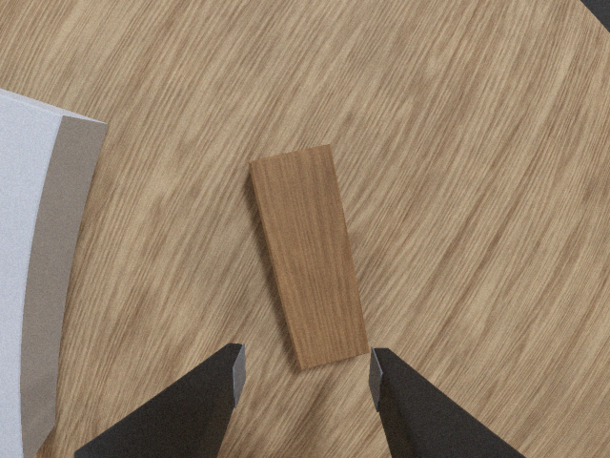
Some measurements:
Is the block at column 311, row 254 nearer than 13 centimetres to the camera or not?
No
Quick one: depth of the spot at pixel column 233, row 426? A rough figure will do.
About 22 centimetres
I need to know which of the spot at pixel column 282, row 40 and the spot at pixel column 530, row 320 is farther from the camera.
The spot at pixel column 530, row 320
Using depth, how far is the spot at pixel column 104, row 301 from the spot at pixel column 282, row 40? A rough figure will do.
About 17 centimetres
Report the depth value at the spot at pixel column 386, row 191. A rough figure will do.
About 20 centimetres
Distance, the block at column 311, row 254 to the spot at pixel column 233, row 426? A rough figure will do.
About 13 centimetres
